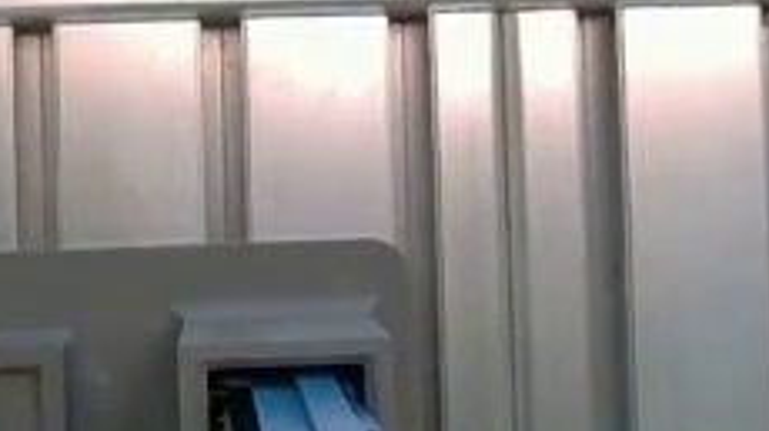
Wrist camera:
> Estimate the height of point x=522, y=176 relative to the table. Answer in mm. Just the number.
0
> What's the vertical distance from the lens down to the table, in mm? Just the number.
279
